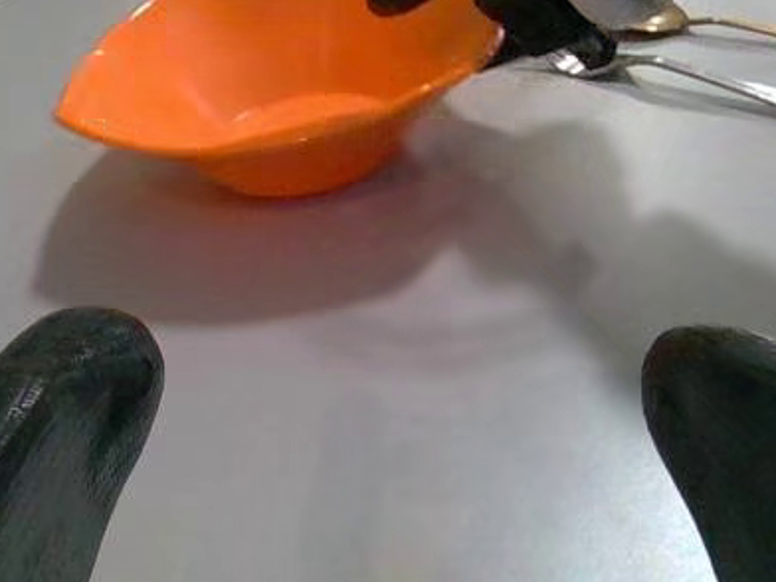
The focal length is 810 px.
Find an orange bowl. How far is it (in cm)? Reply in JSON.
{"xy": [260, 78], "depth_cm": 40.5}
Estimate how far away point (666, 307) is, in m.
0.243
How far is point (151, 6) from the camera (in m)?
0.388
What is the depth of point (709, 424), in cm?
8.7
